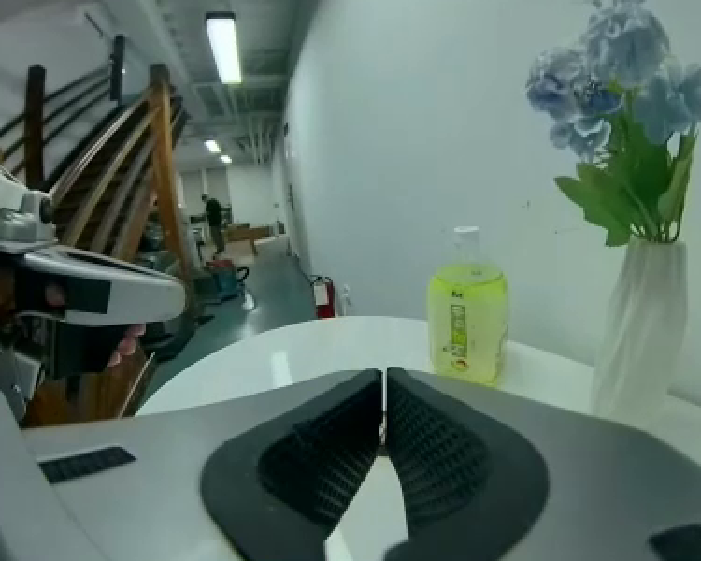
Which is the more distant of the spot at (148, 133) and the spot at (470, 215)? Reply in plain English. Farther: the spot at (148, 133)
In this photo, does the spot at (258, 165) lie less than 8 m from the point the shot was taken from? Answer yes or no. yes
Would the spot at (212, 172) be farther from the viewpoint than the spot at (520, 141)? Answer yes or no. yes
